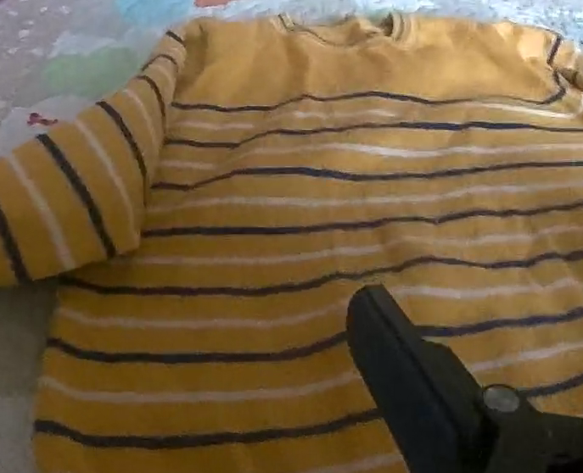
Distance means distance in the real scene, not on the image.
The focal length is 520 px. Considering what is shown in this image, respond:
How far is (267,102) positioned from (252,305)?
0.179 metres

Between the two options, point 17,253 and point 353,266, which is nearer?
point 17,253

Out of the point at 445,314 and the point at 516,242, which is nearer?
the point at 445,314

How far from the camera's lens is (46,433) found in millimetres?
168

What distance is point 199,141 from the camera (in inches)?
12.82

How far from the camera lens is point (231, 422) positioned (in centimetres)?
19.5

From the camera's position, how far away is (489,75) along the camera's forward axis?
40.6 centimetres

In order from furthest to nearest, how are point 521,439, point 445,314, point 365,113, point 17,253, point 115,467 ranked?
point 365,113
point 445,314
point 17,253
point 115,467
point 521,439

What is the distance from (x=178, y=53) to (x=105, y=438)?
26.0cm

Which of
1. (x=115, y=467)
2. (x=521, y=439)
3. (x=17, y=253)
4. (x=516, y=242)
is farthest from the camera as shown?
(x=516, y=242)

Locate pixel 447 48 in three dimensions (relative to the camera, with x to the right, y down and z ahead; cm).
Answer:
(14.5, -15.7, 42.8)

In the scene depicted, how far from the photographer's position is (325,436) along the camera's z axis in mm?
190

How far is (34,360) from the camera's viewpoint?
207 millimetres

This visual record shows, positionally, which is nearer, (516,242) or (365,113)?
(516,242)

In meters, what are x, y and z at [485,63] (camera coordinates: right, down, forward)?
(0.177, -0.140, 0.417)

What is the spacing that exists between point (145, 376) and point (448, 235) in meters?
0.176

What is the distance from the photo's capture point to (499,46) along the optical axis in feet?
1.424

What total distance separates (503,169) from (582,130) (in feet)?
0.352

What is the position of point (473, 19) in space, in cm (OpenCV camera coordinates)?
(21.0, -22.0, 50.9)

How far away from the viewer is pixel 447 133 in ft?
1.143

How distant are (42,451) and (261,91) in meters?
0.291

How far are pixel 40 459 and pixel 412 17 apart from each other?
0.465 meters

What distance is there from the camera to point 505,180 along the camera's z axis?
321 mm
